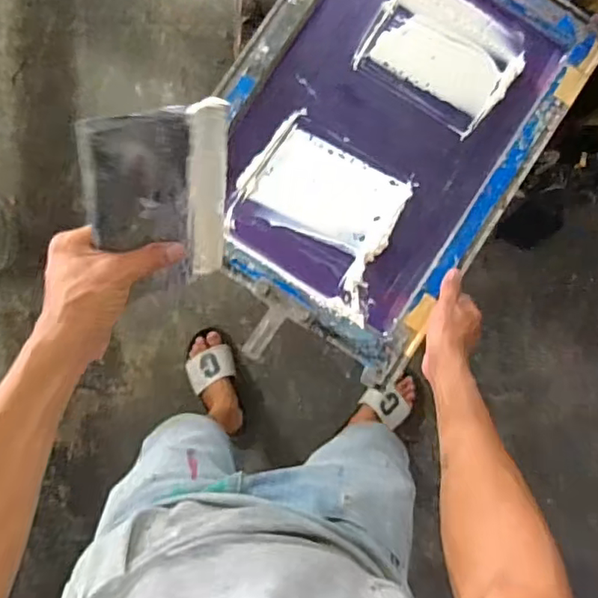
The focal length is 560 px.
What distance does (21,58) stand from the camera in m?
1.457

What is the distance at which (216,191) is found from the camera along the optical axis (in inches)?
20.83

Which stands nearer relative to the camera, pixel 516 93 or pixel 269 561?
pixel 269 561

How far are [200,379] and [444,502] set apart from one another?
0.904m

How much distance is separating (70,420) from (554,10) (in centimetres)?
132.9

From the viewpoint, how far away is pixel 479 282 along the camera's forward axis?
1.381 meters

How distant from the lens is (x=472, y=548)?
1.530 feet

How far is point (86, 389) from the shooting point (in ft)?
4.761

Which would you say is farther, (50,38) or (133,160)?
(50,38)

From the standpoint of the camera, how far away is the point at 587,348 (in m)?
1.309

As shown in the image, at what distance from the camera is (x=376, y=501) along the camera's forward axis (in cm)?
70.6

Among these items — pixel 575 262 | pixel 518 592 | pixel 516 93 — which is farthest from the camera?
pixel 575 262

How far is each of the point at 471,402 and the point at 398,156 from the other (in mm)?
335

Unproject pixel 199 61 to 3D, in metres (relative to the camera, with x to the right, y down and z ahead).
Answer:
(-0.256, -0.634, 1.449)

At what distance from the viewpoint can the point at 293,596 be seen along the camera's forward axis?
1.365 feet

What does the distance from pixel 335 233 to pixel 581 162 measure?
1.957 feet

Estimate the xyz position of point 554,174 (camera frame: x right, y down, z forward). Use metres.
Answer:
(0.488, -0.240, 0.981)

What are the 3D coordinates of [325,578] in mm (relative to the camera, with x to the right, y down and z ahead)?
(25, 208, 463)

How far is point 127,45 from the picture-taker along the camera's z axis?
143.1cm

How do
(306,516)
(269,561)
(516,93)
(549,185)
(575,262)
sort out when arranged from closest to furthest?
(269,561) → (306,516) → (516,93) → (549,185) → (575,262)

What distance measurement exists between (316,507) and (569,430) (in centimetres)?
94.4

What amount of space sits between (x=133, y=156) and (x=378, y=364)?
40.6 cm

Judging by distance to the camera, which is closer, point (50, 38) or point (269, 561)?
point (269, 561)
